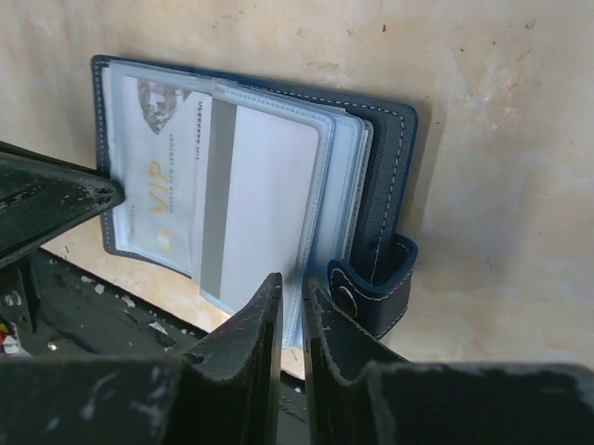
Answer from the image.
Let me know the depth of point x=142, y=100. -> Maybe 18.2 cm.
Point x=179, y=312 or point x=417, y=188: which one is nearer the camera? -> Point x=417, y=188 is nearer the lens.
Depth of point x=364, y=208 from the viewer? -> Approximately 13.3 cm.
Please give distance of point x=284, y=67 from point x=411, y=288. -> Approximately 9.3 cm.
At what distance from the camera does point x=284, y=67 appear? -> Looks like 14.9 cm.
